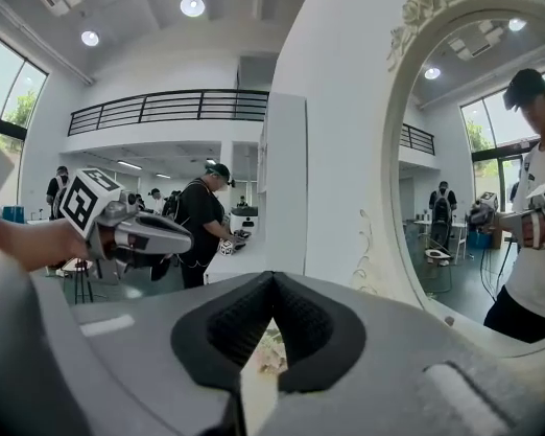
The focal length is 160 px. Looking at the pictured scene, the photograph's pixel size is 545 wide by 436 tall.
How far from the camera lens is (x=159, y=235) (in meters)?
0.185

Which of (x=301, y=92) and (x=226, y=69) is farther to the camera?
(x=226, y=69)

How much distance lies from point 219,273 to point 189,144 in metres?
3.191

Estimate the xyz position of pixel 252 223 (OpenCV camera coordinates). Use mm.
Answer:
(-287, 76, 2221)

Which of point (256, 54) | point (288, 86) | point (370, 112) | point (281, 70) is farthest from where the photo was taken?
point (256, 54)

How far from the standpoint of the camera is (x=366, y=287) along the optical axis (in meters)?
0.369

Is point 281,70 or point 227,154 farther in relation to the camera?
point 227,154

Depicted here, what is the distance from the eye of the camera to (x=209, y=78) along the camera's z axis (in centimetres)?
269.6

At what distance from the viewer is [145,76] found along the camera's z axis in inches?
94.68

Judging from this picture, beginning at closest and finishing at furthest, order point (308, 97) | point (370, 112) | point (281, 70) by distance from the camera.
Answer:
1. point (370, 112)
2. point (308, 97)
3. point (281, 70)

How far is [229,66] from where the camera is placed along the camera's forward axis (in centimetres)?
270.0

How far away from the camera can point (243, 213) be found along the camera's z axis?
2217 mm

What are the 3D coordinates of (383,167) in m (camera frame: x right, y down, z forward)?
(0.262, -0.112, 0.312)

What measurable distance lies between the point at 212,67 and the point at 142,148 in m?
2.667

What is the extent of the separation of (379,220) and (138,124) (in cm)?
431.6

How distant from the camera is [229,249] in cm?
115.7

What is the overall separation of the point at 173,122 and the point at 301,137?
311.4cm

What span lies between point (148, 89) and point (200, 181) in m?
3.974

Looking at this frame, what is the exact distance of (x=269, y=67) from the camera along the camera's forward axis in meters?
2.889

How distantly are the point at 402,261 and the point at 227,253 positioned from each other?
1.085 m

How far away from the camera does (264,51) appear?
2563mm

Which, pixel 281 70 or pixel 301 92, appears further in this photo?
pixel 281 70

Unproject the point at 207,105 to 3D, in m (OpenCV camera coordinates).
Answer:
(-1.374, -2.302, 2.641)
